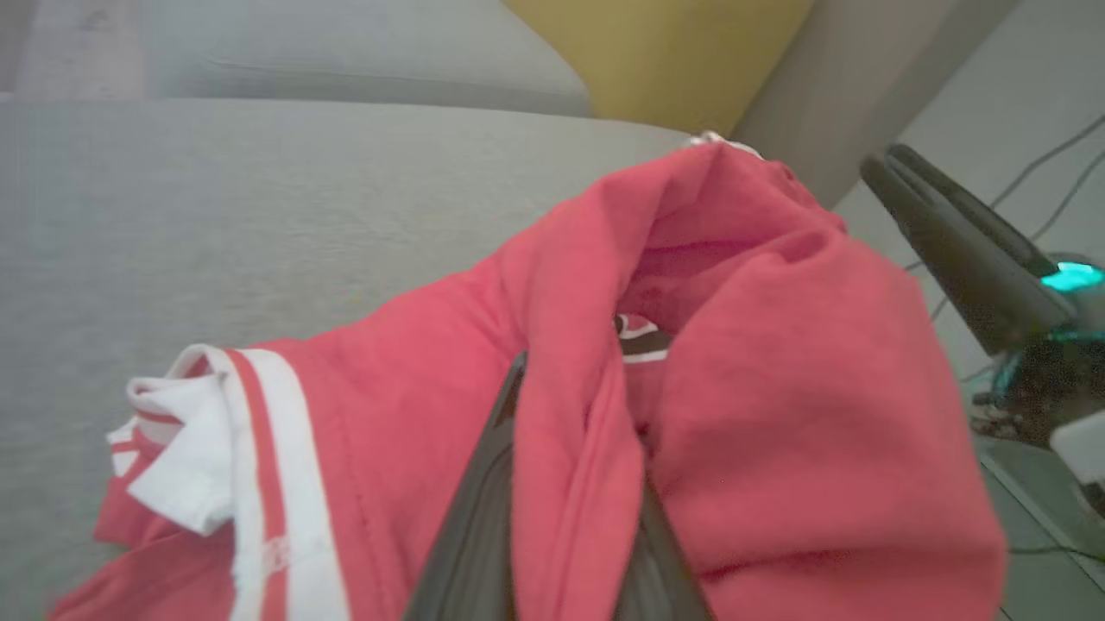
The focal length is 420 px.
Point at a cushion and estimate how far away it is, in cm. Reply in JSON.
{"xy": [438, 53], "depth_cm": 55.1}
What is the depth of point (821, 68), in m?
0.699
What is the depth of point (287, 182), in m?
0.252
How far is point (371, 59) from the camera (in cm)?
48.7
